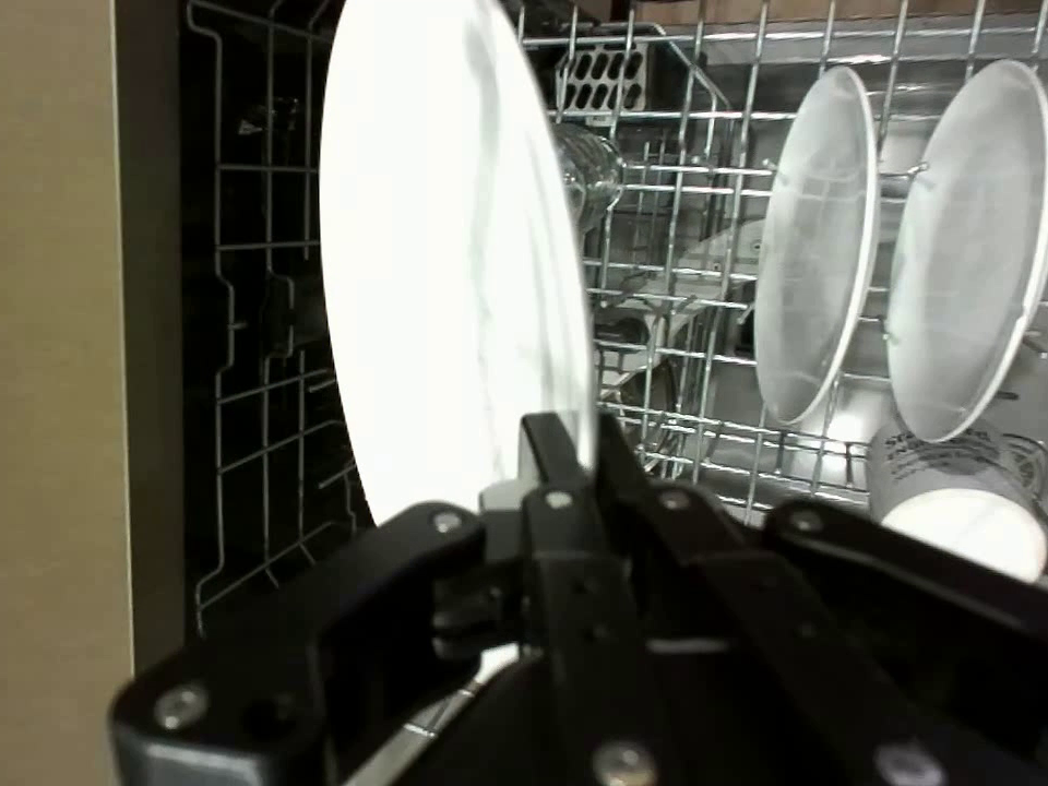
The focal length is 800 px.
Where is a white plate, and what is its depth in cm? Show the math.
Pixel: (973, 254)
Opposite edges: (932, 442), (1014, 62)
Size in pixels = √((1014 − 932)² + (442 − 62)²) = 389 px
Physical size ≈ 19.0 cm
Distance = focal length × physical size / size in pixels = 800 × 19.0 / 389 = 39.1 cm
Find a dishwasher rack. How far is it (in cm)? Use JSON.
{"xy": [705, 83], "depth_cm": 56.8}
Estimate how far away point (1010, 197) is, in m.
0.38
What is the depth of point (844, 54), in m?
0.53
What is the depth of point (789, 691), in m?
0.08
